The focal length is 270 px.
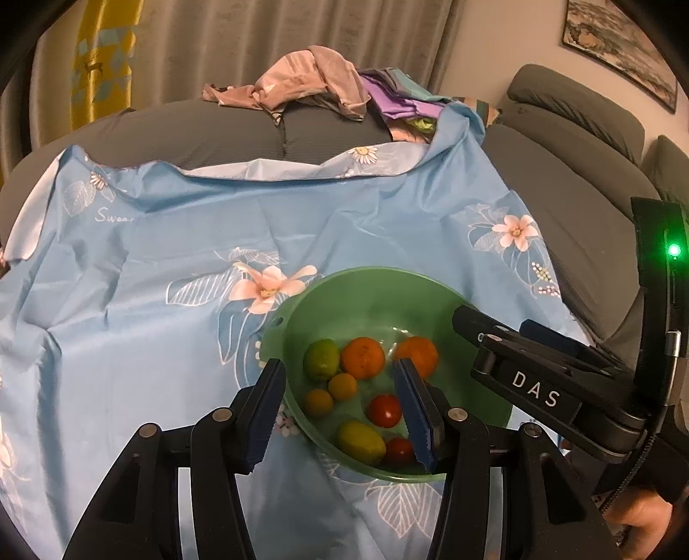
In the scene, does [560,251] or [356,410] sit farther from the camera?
[560,251]

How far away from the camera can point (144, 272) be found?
11.12 inches

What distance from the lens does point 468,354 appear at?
253mm

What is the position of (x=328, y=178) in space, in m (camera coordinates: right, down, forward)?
(-0.031, -0.242, 0.510)

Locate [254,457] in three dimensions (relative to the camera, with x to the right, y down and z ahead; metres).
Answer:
(-0.026, 0.048, 0.065)

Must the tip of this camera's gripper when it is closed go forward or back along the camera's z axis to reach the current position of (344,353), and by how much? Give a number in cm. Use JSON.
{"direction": "forward", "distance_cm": 11.3}

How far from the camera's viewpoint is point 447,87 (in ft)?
3.163

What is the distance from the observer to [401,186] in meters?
0.541

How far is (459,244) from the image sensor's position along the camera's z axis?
502mm

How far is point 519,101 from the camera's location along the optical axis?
0.603 meters

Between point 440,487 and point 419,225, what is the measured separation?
478mm

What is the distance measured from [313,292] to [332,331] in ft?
0.192

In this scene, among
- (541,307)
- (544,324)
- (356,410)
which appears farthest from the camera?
(541,307)

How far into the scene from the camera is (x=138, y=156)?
0.328 metres

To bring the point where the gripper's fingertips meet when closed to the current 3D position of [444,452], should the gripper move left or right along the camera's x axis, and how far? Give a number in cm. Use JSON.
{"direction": "right", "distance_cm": 3.0}

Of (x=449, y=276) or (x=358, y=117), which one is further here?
(x=358, y=117)

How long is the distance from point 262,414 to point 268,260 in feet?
0.915

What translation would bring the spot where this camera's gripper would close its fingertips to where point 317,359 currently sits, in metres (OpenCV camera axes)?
(-0.023, 0.023, 0.104)

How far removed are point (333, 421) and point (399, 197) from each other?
0.477 meters

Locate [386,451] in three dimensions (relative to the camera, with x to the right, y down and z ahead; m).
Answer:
(0.035, 0.127, 0.187)

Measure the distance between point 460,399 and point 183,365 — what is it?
0.938ft

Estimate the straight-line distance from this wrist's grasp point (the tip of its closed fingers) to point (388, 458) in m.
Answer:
0.117

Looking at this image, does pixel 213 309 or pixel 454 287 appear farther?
pixel 454 287

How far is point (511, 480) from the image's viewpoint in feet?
0.173

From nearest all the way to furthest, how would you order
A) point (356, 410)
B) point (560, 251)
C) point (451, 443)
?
point (451, 443)
point (356, 410)
point (560, 251)

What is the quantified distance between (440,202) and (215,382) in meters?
0.590

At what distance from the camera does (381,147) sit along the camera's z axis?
512mm
